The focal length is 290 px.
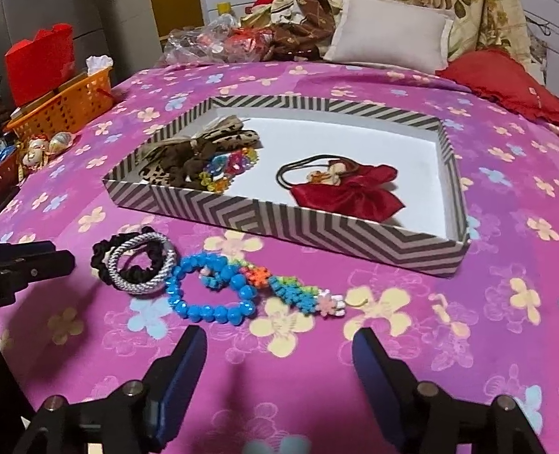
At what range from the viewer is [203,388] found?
0.139m

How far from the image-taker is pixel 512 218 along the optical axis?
215mm

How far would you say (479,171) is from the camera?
276 mm

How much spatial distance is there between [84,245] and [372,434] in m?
0.292

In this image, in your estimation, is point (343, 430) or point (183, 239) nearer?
point (343, 430)

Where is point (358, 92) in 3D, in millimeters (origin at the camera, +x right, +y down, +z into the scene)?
(147, -256, 483)

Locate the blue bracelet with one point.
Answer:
[210,293]

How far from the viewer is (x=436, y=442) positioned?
0.046 metres

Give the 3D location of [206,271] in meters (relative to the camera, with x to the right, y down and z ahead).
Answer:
(-0.050, 0.030, 0.190)

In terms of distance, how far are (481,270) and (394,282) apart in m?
0.077

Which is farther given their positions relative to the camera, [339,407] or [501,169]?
[501,169]

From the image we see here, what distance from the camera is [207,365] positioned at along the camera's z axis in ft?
0.491

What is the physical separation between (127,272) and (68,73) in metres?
0.704

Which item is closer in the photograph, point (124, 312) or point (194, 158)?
point (124, 312)

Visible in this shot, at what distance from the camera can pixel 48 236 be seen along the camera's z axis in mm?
263

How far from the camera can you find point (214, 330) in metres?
0.167

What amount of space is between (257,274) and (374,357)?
95 mm

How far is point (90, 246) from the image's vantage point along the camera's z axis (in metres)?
0.239
